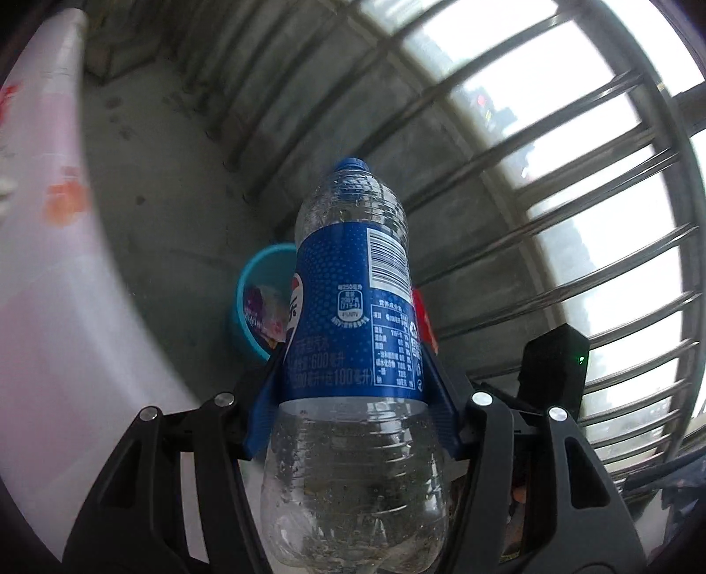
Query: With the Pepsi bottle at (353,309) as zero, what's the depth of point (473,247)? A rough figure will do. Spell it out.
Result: Forty-nine centimetres.
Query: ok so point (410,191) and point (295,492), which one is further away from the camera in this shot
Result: Point (410,191).
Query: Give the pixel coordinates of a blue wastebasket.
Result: (254,305)
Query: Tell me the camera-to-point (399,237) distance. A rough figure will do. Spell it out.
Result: Twelve centimetres.
